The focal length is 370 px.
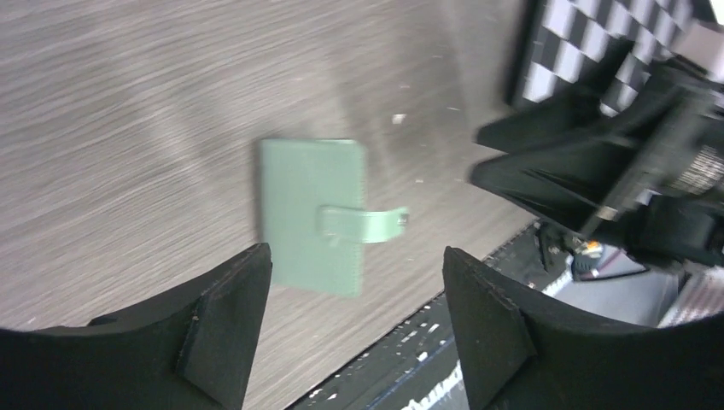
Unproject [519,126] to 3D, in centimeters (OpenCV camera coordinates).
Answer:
(12.5, -6.2, 29.0)

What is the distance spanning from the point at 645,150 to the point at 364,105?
0.628ft

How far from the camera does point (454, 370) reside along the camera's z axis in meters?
0.432

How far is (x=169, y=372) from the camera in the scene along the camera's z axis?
0.072 meters

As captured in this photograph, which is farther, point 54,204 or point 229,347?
point 54,204

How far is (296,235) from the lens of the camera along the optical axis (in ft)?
0.873

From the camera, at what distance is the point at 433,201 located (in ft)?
1.192

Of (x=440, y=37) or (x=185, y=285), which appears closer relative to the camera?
(x=185, y=285)

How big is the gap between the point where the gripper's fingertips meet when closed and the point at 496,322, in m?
0.069

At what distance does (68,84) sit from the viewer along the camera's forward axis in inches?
8.07

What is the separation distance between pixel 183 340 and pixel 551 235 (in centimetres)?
47.7

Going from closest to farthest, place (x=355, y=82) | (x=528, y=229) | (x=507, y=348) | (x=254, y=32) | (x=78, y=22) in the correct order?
(x=507, y=348) → (x=78, y=22) → (x=254, y=32) → (x=355, y=82) → (x=528, y=229)

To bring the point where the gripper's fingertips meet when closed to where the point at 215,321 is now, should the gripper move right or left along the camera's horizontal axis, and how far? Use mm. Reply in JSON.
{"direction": "left", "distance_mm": 34}

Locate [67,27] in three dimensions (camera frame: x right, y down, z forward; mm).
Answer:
(-161, -98, 200)

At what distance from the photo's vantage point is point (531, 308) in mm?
81

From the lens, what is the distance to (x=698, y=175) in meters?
0.216

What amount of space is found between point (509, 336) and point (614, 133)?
0.170 meters

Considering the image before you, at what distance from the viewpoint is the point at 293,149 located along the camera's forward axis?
253 mm

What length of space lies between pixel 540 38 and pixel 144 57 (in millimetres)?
347

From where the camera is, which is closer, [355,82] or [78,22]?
[78,22]

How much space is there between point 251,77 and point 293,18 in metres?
0.052

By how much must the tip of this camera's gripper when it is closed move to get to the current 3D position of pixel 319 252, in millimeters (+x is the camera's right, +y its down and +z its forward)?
(-27, 15, 113)

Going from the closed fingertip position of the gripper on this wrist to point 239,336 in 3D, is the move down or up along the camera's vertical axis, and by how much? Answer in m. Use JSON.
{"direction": "down", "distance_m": 0.021}

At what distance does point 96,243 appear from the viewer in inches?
8.96

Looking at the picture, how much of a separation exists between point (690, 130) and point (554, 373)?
195 millimetres

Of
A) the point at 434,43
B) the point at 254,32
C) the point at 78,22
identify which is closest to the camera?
the point at 78,22

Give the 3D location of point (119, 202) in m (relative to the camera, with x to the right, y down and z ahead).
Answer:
(-0.152, -0.002, 0.229)
